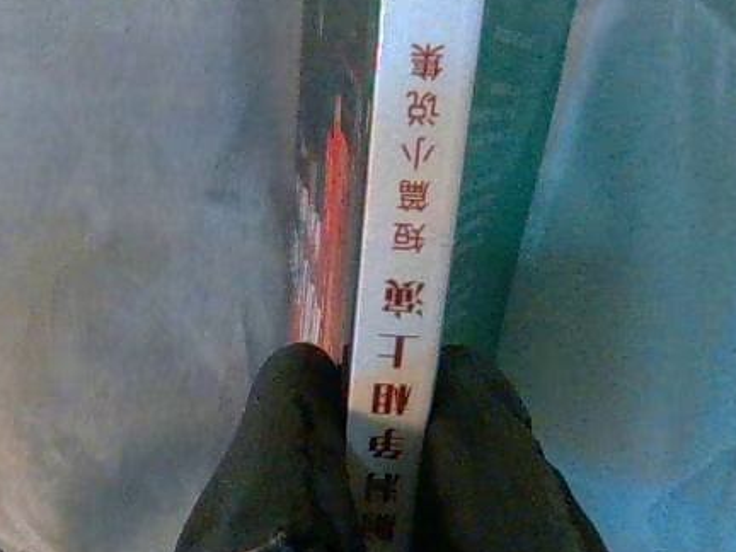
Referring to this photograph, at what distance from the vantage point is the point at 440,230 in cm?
6.5

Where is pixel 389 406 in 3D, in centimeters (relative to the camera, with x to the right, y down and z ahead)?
(0.2, 1.3, 7.0)

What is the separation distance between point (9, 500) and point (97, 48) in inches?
6.01

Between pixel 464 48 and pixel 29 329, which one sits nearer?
pixel 464 48

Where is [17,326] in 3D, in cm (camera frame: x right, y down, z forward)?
(-11.3, 1.6, 21.3)

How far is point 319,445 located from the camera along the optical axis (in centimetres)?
6.6

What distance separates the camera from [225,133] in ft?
0.780

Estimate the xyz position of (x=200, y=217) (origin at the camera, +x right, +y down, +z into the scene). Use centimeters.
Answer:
(-5.7, -2.0, 23.2)

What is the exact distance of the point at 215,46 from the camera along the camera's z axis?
0.237 meters

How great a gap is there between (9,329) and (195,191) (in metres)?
0.075

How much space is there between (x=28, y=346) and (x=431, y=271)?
18.9cm

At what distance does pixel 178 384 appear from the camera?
22.7 centimetres

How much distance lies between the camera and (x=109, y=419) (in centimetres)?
21.9

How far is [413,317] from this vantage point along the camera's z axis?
0.220 feet

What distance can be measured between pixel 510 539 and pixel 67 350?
189 millimetres

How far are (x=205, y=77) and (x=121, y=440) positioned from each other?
0.412 feet

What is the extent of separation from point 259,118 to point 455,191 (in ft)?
0.632

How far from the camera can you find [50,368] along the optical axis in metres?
0.214

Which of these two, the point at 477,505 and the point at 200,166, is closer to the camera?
the point at 477,505

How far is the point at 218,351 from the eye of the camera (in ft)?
0.769

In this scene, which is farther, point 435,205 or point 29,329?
point 29,329
